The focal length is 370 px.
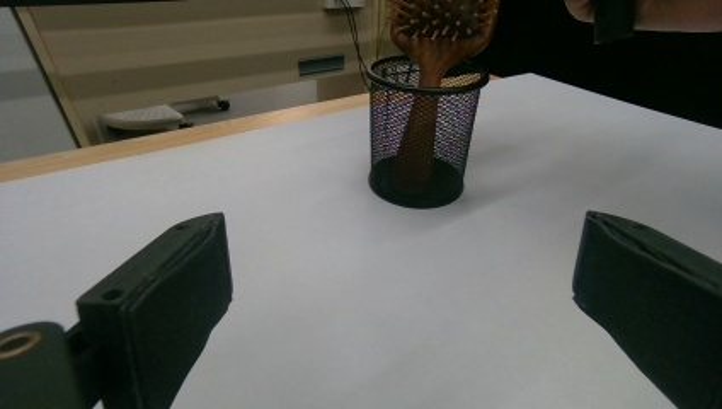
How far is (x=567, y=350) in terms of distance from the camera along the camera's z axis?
193 mm

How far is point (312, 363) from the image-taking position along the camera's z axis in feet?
0.605

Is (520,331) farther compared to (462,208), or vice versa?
(462,208)

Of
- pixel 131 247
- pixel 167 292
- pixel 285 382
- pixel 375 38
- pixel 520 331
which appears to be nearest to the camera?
pixel 167 292

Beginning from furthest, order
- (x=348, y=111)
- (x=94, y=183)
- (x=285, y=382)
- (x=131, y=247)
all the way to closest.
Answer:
(x=348, y=111) → (x=94, y=183) → (x=131, y=247) → (x=285, y=382)

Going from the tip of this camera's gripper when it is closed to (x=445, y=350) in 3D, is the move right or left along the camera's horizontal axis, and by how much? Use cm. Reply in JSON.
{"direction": "right", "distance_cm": 3.4}

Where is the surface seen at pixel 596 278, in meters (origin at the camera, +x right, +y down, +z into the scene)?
(0.053, 0.017, 0.083)

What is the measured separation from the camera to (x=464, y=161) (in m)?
0.292

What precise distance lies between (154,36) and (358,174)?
1.169m

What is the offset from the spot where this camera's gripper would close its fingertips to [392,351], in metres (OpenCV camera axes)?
(0.006, 0.069, 0.078)

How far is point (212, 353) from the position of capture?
0.188m

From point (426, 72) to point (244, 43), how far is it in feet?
4.014

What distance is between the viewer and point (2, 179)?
0.352 metres

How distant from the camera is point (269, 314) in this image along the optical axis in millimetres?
209

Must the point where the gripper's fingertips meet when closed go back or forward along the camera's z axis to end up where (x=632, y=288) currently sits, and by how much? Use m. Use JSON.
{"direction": "back", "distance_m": 0.040}

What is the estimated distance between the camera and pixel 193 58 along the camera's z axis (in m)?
1.258

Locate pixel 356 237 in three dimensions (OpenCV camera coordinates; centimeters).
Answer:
(-0.4, 2.4, 26.5)

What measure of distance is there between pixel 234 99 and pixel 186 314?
2.302 meters

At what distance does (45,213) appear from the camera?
280mm

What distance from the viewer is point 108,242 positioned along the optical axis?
25.6 centimetres

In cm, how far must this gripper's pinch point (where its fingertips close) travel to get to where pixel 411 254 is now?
14.3

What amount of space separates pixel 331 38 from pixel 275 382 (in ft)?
4.924

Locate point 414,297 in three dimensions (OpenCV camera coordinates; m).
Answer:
(0.032, 0.055, 0.221)

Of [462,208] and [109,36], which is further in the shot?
[109,36]

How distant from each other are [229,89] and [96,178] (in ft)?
3.805

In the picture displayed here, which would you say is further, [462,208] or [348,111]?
[348,111]

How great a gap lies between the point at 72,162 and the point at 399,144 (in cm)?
35.2
